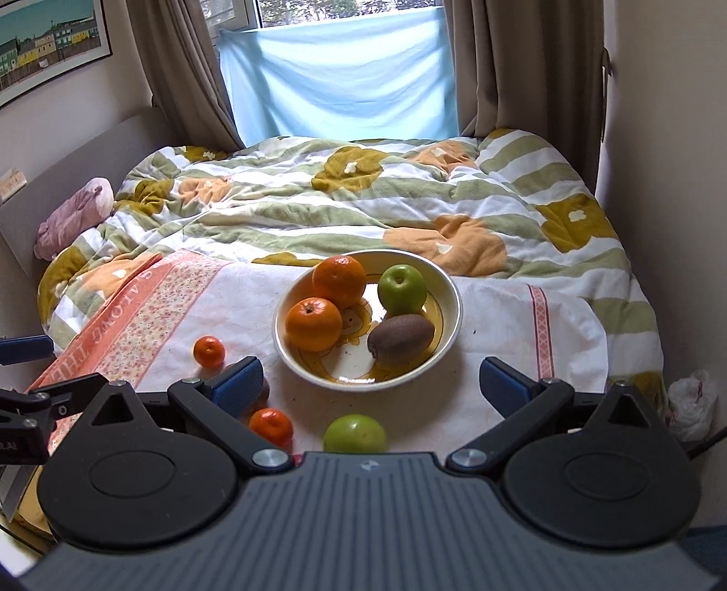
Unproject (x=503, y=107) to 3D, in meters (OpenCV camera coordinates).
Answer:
(0.484, -0.614, 1.025)

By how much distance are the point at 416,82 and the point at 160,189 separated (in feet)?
3.912

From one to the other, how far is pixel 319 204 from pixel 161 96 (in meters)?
1.339

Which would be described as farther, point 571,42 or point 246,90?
point 246,90

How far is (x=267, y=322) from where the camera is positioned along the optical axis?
408 mm

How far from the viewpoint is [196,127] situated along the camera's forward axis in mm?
1512

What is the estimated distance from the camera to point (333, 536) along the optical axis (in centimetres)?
3.9

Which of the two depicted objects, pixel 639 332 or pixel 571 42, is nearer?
pixel 639 332

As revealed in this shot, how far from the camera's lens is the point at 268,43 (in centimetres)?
132.5

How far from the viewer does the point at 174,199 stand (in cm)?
112.6

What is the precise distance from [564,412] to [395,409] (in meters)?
0.242

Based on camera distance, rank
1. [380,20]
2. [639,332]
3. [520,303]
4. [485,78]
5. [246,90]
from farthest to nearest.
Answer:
[246,90] → [380,20] → [485,78] → [639,332] → [520,303]

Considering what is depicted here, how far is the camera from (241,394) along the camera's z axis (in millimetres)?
108

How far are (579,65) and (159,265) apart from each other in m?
1.479

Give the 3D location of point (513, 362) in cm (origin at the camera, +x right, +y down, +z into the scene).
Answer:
(14.8, 8.4, 31.6)

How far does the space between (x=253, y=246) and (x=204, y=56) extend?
119.2 cm

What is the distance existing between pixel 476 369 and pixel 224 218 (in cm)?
93.1

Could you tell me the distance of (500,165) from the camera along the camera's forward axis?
1.020 m

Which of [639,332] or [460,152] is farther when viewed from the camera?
[460,152]

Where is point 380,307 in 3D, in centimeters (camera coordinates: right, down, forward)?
(1.6, 3.2, 39.3)

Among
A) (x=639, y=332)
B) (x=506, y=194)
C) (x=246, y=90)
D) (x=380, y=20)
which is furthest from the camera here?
(x=246, y=90)

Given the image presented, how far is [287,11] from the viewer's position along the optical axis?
4.010ft

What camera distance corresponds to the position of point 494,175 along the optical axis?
1.016 meters
